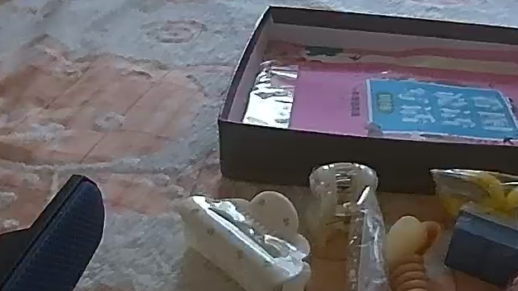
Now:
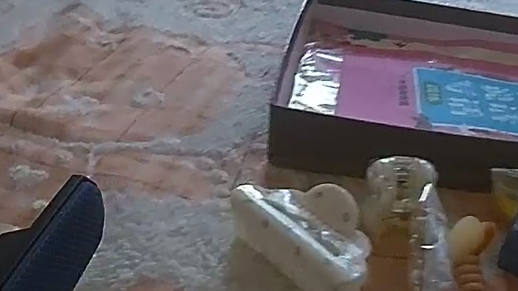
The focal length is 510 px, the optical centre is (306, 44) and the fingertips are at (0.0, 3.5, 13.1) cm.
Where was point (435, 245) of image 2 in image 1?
[370, 244]
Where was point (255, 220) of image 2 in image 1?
[202, 229]
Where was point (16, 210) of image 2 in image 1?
out of view
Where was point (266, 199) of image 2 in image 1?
[213, 208]
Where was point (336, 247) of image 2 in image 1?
[277, 250]
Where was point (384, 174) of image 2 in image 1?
[325, 180]
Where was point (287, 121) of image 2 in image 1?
[238, 136]
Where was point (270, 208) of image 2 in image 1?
[217, 217]
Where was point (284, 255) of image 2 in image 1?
[230, 261]
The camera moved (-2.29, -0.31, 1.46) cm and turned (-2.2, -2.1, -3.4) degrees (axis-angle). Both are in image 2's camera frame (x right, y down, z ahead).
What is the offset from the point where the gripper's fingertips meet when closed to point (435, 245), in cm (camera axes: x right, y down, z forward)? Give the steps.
Same point in image 1: (370, 244)
Lens distortion: too large to triangulate
Depth by eye ≈ 19.5 cm
Right of the camera ≈ 5.4 cm
Down from the camera ≈ 8.3 cm
From the fingertips = (right, down, depth) − fingertips = (5.4, 8.3, 19.5) − (0.0, 3.5, 13.1) = (5.4, 4.8, 6.4) cm
Between the fingers? no
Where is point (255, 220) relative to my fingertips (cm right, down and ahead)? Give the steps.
Same point in image 1: (202, 229)
Lens distortion: too large to triangulate
Depth by eye ≈ 21.7 cm
Right of the camera ≈ -2.3 cm
Down from the camera ≈ 7.9 cm
From the fingertips = (right, down, depth) − fingertips = (-2.3, 7.9, 21.7) − (0.0, 3.5, 13.1) = (-2.3, 4.4, 8.6) cm
Between the fingers? no
